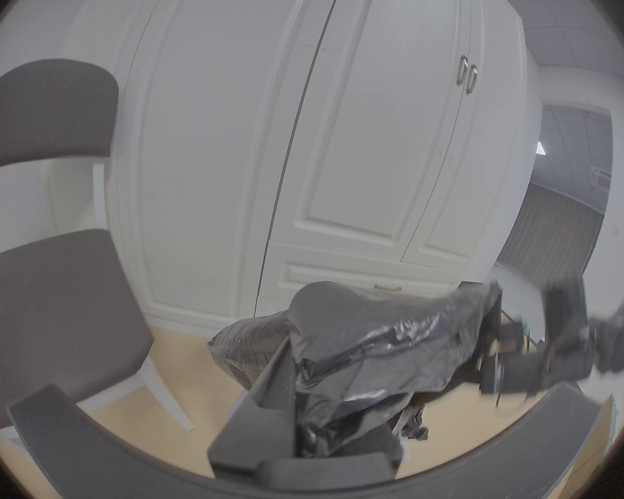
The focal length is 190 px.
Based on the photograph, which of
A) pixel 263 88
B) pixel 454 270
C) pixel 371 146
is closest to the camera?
pixel 263 88

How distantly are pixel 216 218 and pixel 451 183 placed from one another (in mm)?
639

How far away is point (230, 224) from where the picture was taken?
0.401 m

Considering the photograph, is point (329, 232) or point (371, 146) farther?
point (329, 232)

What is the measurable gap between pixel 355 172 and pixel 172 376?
0.774 meters

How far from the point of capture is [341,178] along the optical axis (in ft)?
1.302

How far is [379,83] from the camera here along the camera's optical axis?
30.3 centimetres

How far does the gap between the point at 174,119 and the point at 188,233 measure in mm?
257

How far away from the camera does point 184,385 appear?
414 mm

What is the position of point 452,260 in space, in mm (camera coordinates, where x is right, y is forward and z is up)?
(524, 604, -46)

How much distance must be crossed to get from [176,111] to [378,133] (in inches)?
16.92

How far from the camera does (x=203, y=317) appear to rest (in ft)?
1.719

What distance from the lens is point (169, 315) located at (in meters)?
0.501

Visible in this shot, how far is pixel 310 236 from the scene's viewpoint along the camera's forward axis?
17.80 inches

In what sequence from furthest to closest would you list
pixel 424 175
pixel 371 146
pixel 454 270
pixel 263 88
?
pixel 454 270 → pixel 424 175 → pixel 371 146 → pixel 263 88

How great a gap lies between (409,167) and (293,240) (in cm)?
34.3

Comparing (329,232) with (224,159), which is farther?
(329,232)

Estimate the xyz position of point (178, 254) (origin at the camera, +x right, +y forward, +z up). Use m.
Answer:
(-0.340, 0.409, -0.015)

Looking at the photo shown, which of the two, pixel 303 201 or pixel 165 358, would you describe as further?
pixel 165 358

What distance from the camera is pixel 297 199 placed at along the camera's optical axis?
0.403 metres

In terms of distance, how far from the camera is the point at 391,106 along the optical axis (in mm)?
331

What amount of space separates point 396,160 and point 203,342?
2.700ft

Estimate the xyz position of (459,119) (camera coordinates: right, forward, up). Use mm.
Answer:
(410, 361, 350)
